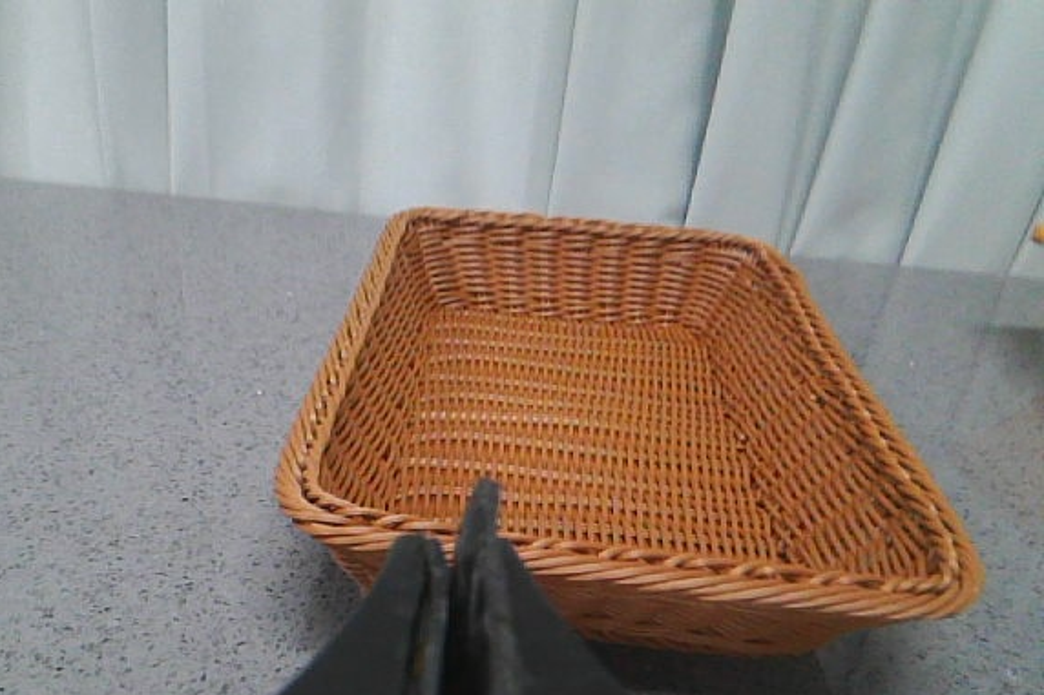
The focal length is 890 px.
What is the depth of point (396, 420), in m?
0.433
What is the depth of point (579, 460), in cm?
43.6
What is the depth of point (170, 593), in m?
0.349
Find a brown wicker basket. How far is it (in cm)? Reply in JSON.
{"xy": [608, 409], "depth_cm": 47.9}
